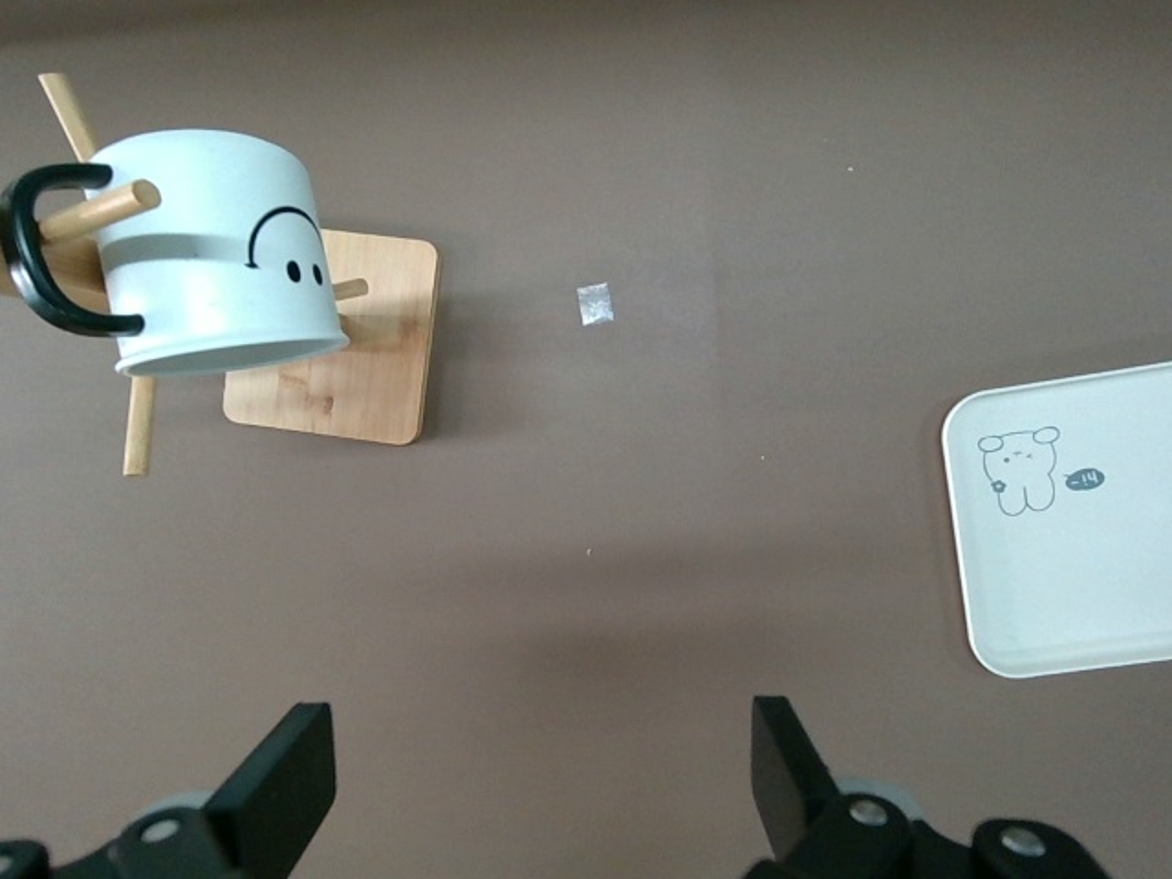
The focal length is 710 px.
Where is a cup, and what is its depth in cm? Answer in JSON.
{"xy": [217, 275], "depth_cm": 27.8}
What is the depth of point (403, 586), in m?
0.573
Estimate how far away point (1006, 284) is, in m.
0.527
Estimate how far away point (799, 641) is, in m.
0.551
